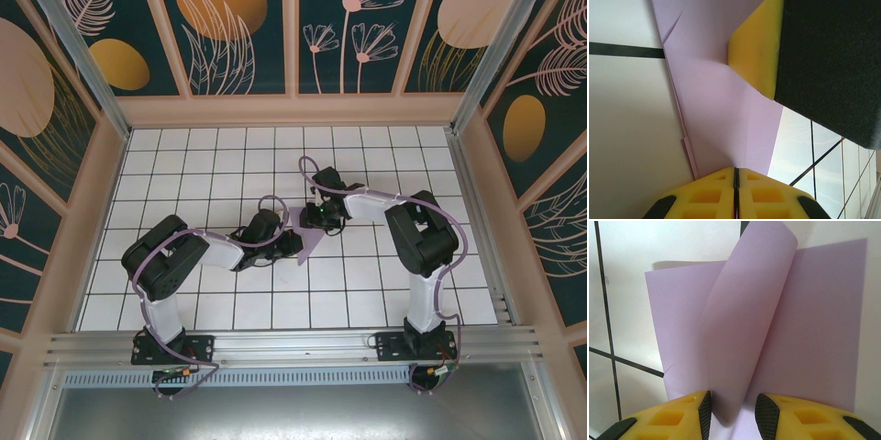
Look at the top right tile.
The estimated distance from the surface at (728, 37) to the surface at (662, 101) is 2 in.
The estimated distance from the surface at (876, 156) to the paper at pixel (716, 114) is 24 in.
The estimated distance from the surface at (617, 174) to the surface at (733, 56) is 3 in.
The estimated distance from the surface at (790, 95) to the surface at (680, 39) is 2 in.
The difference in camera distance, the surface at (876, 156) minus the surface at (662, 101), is 17 in.
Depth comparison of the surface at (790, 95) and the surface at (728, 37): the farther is the surface at (728, 37).
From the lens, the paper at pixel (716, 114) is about 4 in away.
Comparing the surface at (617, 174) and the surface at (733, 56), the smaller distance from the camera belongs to the surface at (617, 174).
